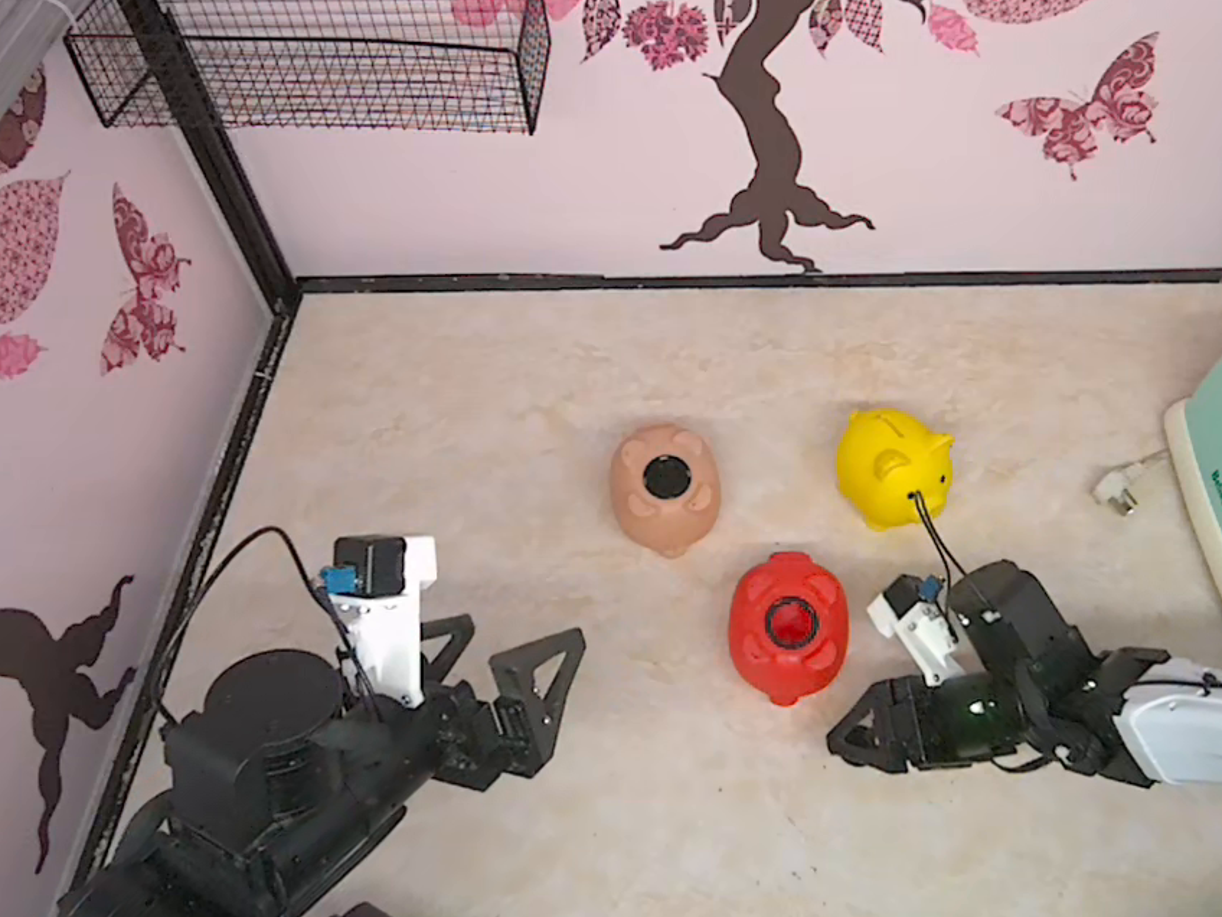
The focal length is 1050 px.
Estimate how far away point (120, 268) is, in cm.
97.2
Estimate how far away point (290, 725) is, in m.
0.459
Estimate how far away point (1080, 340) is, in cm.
119.4
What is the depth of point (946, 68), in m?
1.079
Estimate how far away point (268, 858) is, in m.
0.461
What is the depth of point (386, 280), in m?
1.261
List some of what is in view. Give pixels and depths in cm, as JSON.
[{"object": "black wire basket", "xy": [205, 49], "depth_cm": 122.7}]
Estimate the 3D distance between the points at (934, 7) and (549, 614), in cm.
69.4
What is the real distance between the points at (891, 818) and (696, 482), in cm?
32.5
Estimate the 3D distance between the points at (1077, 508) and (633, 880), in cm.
54.4
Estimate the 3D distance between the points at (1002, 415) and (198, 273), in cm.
85.9
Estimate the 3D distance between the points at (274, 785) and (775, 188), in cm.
87.3
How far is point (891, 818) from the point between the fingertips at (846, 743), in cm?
7.2
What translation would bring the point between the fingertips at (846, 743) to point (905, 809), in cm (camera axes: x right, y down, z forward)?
4.9, 5.6, 0.5
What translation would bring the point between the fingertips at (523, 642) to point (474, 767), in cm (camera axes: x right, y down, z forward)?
-0.6, 4.3, -9.9
